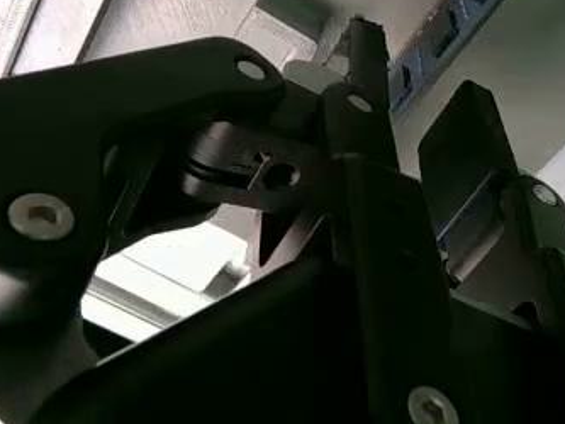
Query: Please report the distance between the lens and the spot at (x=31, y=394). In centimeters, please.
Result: Depth: 7.0 centimeters.
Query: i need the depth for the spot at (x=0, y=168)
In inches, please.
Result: I'd say 3.1 inches.
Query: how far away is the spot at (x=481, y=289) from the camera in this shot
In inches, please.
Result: Close to 4.6 inches.
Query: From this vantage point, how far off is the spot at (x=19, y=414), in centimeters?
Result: 6.8 centimeters, roughly.
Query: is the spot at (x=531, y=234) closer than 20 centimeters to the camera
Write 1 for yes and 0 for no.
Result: 1
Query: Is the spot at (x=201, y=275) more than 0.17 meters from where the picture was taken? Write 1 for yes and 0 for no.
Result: 1
